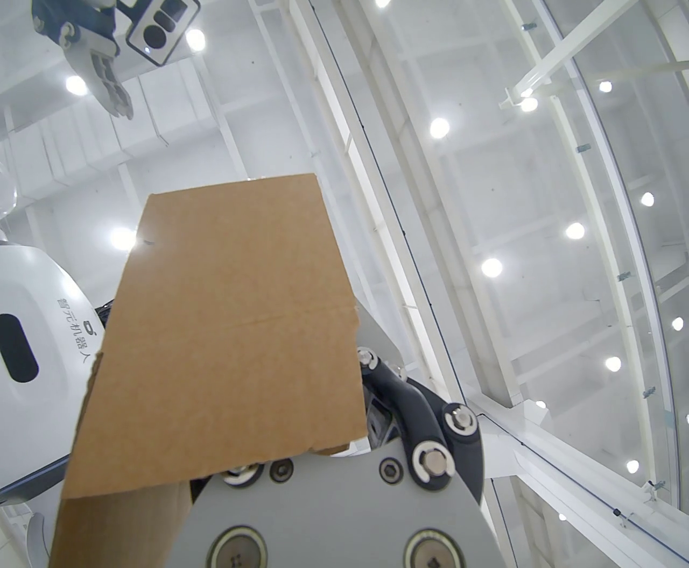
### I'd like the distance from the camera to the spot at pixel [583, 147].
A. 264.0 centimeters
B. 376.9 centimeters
B

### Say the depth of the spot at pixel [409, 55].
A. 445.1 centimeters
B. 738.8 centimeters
A

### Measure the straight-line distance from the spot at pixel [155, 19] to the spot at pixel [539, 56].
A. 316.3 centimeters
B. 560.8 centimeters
B

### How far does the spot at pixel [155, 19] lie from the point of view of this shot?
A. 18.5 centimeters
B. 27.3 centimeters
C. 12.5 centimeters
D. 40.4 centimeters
A

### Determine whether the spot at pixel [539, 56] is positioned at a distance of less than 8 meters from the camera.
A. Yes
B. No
A

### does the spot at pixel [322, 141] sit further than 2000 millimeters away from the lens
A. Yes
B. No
A

